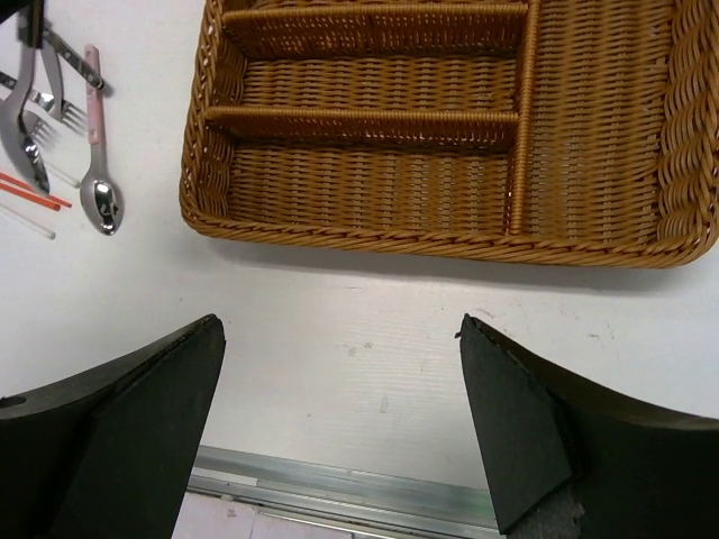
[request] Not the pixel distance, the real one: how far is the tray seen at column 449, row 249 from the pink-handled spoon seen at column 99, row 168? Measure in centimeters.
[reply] ~38.0 cm
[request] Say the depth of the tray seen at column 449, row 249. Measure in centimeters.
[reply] ~30.7 cm
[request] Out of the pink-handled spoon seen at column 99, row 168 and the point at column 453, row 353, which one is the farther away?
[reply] The pink-handled spoon seen at column 99, row 168
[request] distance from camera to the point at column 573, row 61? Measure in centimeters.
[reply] ~35.6 cm
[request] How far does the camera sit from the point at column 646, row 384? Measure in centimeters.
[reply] ~32.7 cm
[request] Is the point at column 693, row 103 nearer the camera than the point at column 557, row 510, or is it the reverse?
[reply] The point at column 557, row 510
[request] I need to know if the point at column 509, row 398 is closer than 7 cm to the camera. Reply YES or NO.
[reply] NO
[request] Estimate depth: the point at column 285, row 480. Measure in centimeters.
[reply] ~38.3 cm
